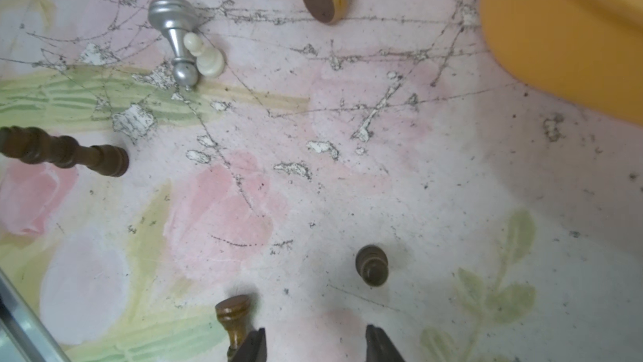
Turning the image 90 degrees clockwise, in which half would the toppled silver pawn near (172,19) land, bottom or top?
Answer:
Top
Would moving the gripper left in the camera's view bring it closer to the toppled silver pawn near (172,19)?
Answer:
Yes
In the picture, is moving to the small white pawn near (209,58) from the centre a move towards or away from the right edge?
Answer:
Away from
